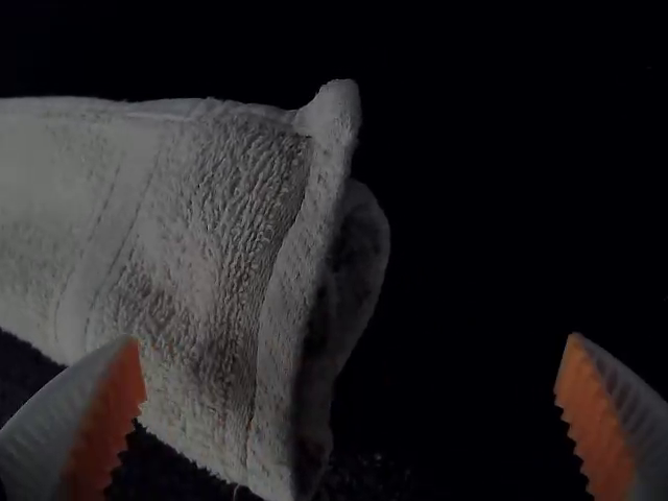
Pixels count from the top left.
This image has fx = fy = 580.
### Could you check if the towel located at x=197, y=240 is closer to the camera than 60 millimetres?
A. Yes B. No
B.

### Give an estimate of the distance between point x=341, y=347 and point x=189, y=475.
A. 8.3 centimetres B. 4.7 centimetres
A.

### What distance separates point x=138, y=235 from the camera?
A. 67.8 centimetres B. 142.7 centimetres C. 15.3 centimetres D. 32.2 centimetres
C.

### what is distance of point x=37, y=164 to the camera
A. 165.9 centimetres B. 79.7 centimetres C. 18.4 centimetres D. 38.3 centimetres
C.

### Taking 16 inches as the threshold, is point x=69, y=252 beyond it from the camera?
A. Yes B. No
B.

